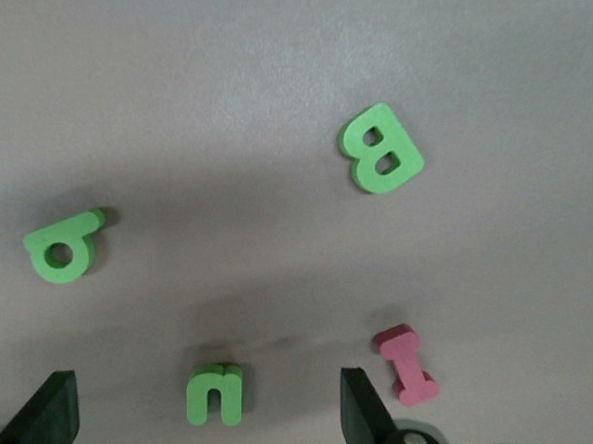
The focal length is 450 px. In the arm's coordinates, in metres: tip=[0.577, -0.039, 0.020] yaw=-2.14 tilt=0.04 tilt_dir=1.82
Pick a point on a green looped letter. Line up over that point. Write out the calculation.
Green looped letter: at (70, 232)
Going straight down, the gripper lands at: (214, 345)
Gap right in the picture ≈ -0.055 m
Gap up in the picture ≈ 0.050 m
Picture right, in the arm's axes = (cos(yaw), sin(yaw)) = (cos(-2.14), sin(-2.14)) = (-0.539, -0.842)
Picture up, in the arm's axes = (-sin(yaw), cos(yaw)) = (0.842, -0.539)
Move = gap right × picture right + gap up × picture up = -0.055 × (-0.539, -0.842) + 0.050 × (0.842, -0.539) = (0.072, 0.019) m
Target = tip + move = (0.577, -0.039) + (0.072, 0.019) = (0.649, -0.020) m
Length of the move = √(0.072² + 0.019²) = 0.074 m
Lined up before the move (within 0.02 m)? 0.074 ≥ 0.02, so no
